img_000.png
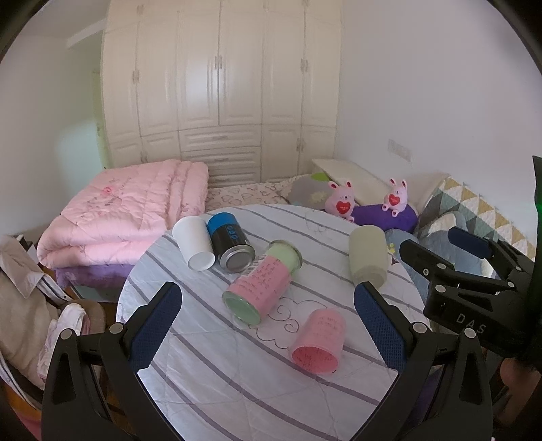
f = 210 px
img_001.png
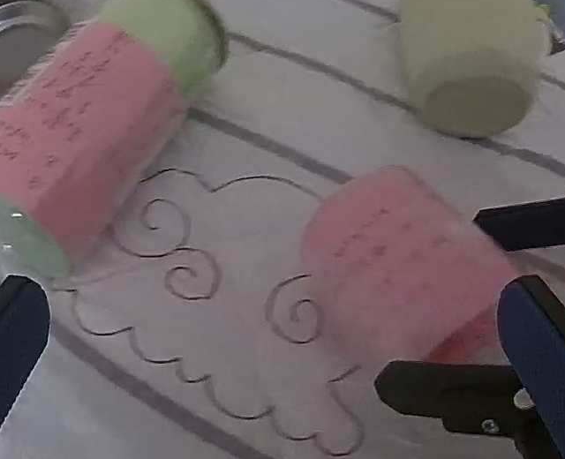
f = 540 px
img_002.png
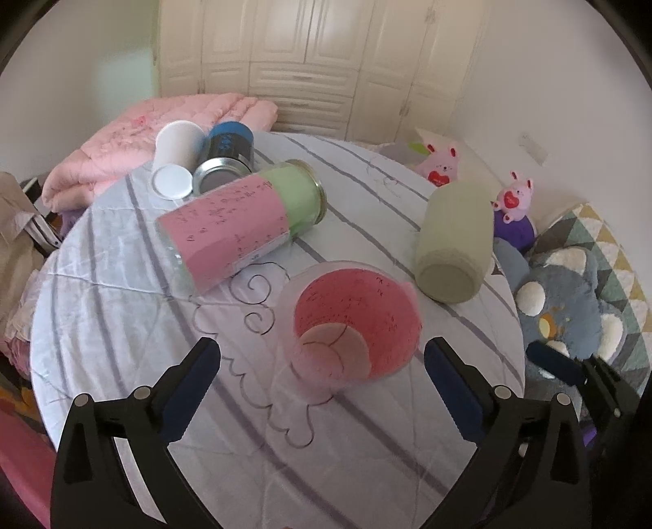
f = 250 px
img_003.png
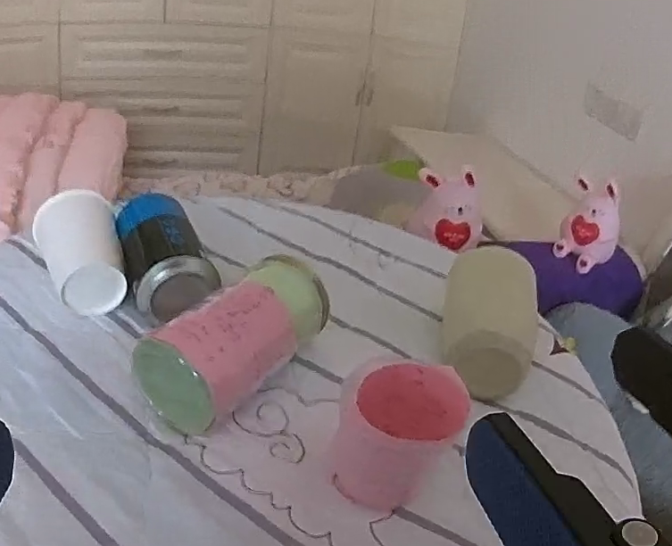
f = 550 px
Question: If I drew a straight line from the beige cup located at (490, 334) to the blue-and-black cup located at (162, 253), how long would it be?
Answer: It comes to 9.3 in.

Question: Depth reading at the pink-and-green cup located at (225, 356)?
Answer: That's 11.9 in.

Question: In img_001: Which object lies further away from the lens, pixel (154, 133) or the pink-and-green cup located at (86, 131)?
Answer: The farther one is pixel (154, 133).

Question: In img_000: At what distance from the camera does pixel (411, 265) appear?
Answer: The camera is 5.1 in from pixel (411, 265).

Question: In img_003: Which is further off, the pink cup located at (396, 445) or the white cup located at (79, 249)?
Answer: The white cup, it's more distant.

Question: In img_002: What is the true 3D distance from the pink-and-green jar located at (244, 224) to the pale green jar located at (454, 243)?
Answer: Roughly 6.2 in.

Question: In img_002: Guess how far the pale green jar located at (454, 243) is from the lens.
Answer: Around 6.9 in.

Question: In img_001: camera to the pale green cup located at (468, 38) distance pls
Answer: Depth: 8.7 in.

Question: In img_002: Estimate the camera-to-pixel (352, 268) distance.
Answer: 5.2 in, roughly.

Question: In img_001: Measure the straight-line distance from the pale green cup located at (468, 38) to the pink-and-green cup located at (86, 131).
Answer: Straight line: 6.6 in.

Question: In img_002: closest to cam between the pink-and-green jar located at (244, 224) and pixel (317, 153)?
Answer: The pink-and-green jar located at (244, 224) is nearer.

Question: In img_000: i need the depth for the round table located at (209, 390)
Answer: Looks like 7.4 in.

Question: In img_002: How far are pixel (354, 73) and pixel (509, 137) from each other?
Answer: About 44.7 in apart.

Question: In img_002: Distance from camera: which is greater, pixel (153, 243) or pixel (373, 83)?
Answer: That's pixel (373, 83).

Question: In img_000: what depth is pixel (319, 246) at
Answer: Close to 16.8 in.

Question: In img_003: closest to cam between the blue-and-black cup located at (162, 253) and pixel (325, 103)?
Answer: That would be the blue-and-black cup located at (162, 253).

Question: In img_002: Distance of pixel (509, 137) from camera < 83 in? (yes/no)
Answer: Yes

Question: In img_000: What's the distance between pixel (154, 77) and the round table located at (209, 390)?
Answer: Approximately 85.2 in.

